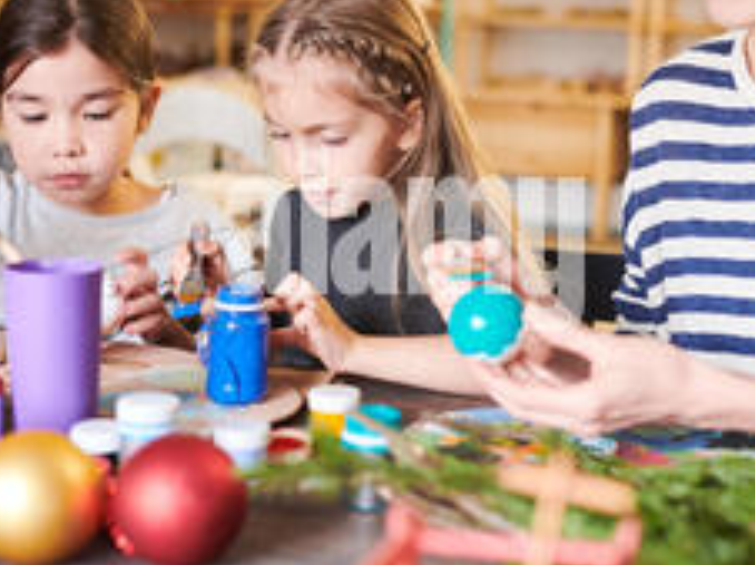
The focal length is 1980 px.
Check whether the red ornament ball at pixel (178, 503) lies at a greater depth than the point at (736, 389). No
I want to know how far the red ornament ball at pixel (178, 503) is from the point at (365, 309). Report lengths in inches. Somewhere around 34.5 in.
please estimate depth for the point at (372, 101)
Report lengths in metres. About 1.970 m.
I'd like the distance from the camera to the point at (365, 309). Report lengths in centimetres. I'd estimate 204.2 cm.
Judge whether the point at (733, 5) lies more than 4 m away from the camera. No
